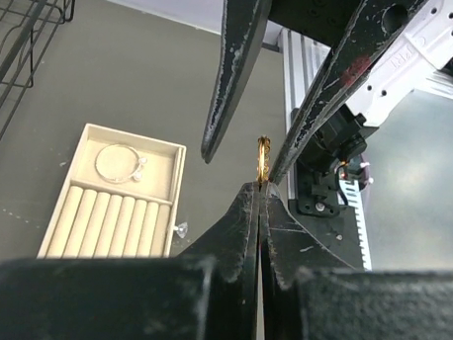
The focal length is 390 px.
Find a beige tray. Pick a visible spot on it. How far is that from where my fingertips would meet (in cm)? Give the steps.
Where the fingertips would meet: at (259, 192), depth: about 14.9 cm
Beige tray: at (101, 218), depth: about 45.3 cm
Forward = object depth - fingertip depth = 45.3 - 14.9 = 30.4 cm
Right of the fingertips: about -18.4 cm
Down from the fingertips: about 7.0 cm
Straight-line distance = sqrt(forward^2 + right^2 + down^2) = sqrt(30.4^2 + (-18.4)^2 + 7.0^2) = 36.2 cm
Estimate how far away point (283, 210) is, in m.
0.113
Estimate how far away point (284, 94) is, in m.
0.702
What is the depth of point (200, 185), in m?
0.542
